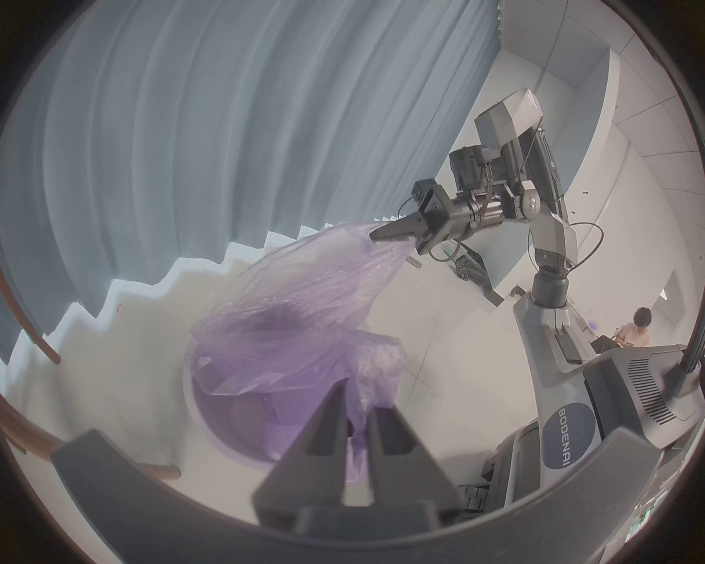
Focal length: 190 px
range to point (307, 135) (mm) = 566
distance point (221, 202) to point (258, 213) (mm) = 168
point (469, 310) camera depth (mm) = 1032
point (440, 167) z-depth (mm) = 1915
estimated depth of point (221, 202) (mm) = 434
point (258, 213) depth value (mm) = 598
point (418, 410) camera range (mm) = 437
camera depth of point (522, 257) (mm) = 1091
